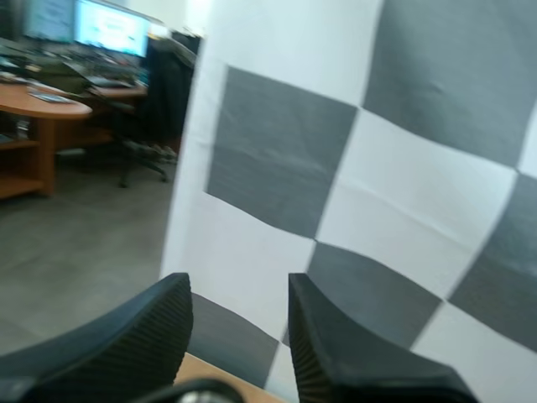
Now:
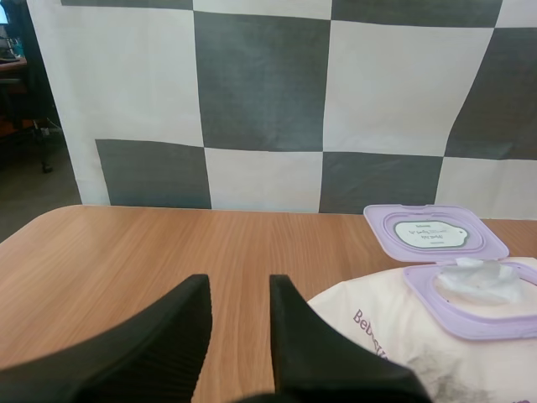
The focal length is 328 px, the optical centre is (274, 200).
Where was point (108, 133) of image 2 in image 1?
[200, 293]
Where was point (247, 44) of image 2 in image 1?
[355, 286]
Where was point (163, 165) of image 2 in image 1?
[236, 338]
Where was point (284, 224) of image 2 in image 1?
out of view
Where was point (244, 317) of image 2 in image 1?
out of view
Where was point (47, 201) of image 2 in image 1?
[113, 217]
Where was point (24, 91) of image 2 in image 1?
[133, 114]
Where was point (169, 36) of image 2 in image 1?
[285, 252]
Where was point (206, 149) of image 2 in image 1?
[282, 345]
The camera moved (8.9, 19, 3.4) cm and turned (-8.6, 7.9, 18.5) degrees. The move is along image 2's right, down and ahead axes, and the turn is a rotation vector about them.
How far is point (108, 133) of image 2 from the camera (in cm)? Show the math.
Same point in image 1: (200, 293)
Lens distortion: small
With the camera's turn undone = (200, 293) rotated by (8.6, -7.9, -18.5) degrees = (181, 270)
Shift in y = 270 - 133 = 137 px
Pixels from centre = 270 - 200 = 70 px
Depth = (focal length * move down - pixels from centre * move ahead) / shift = (328 * 19 - 70 * 3.4) / 137 = (6232 - 238) / 137 = 5994 / 137 = 43.8 cm
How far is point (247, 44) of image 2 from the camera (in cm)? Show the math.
Same point in image 1: (355, 286)
Lens distortion: small
With the camera's turn undone = (355, 286) rotated by (8.6, -7.9, -18.5) degrees = (322, 213)
Shift in y = 213 - 44 = 169 px
Pixels from centre = 213 - 200 = 13 px
Depth = (focal length * move down - pixels from centre * move ahead) / shift = (328 * 19 - 13 * 3.4) / 169 = (6232 - 44.2) / 169 = 6187.8 / 169 = 36.6 cm
